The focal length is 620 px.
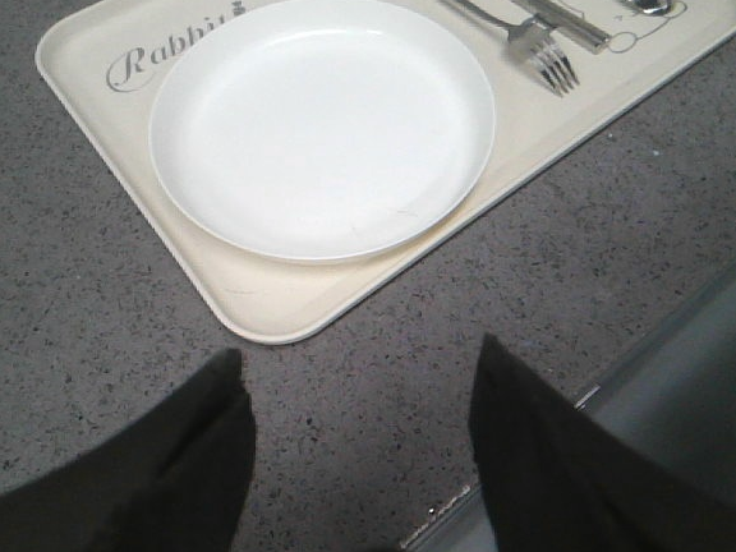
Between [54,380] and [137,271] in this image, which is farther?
[137,271]

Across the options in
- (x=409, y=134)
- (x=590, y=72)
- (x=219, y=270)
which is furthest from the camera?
(x=590, y=72)

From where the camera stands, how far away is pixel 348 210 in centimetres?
32.2

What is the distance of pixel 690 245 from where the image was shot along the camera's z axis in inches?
12.20

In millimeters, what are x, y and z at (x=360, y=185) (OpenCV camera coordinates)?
(-4, -48, 329)

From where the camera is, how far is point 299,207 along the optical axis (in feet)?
1.061

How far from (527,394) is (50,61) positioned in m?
0.379

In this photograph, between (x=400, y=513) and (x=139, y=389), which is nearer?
(x=400, y=513)

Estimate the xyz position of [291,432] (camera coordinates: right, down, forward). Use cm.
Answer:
(-3.3, 6.7, 27.3)

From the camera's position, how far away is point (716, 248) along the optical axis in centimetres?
30.9

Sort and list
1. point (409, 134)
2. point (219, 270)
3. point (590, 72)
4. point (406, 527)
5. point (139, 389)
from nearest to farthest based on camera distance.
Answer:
1. point (406, 527)
2. point (139, 389)
3. point (219, 270)
4. point (409, 134)
5. point (590, 72)

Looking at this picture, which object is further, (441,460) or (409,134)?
(409,134)

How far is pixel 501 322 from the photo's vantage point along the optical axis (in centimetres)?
29.4

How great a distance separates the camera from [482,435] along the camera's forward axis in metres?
0.118

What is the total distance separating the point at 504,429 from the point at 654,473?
30 mm

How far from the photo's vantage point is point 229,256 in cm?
31.3

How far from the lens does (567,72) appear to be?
362 millimetres

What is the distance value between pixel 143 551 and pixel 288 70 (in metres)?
0.335

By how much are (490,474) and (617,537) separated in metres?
0.044

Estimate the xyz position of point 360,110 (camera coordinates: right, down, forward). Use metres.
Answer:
(-0.004, -0.094, 0.353)

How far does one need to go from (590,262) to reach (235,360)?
23.9 cm

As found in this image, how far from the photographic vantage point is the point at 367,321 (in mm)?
296

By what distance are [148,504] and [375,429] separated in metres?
0.205
